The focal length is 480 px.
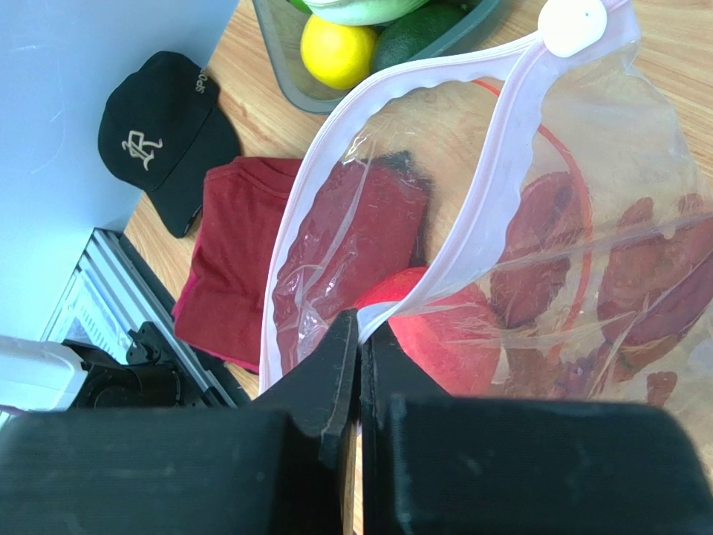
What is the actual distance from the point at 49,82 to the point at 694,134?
692mm

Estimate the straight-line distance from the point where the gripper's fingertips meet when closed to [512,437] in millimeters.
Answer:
117

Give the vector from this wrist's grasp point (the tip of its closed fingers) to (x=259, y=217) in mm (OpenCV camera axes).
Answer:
(-104, -70, 365)

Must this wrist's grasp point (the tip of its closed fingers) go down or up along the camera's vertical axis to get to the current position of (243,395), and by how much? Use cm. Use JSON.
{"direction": "down", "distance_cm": 13.5}

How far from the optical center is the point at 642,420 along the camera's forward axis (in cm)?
3.3

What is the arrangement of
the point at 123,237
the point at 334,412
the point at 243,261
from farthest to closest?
the point at 123,237
the point at 243,261
the point at 334,412

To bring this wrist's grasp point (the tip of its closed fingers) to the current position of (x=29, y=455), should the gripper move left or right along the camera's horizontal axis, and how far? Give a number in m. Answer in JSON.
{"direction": "left", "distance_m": 0.022}

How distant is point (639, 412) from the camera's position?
34 millimetres

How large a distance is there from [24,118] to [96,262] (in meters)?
0.234

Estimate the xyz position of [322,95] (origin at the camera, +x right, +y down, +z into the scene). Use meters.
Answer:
(-0.033, -0.166, 0.462)

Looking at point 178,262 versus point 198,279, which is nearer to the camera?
point 198,279

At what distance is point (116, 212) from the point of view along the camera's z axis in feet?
2.531

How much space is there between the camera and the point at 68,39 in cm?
57.8

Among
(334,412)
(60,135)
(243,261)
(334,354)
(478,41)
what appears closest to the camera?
(334,412)

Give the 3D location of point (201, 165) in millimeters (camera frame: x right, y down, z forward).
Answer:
(-194, -128, 600)

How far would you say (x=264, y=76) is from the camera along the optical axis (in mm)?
592

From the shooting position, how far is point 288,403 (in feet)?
0.261

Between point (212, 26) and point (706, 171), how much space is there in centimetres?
61.9

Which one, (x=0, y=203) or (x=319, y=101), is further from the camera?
(x=0, y=203)

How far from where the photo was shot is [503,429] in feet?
0.109

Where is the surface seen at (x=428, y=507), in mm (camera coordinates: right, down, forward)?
(5, 15, 30)

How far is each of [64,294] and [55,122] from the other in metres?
0.308

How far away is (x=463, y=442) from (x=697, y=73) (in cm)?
42.8

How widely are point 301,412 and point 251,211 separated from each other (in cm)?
46.6

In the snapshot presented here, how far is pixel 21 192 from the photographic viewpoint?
25.99 inches

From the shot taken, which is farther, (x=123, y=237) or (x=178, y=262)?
(x=123, y=237)

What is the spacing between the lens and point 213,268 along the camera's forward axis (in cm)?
54.3
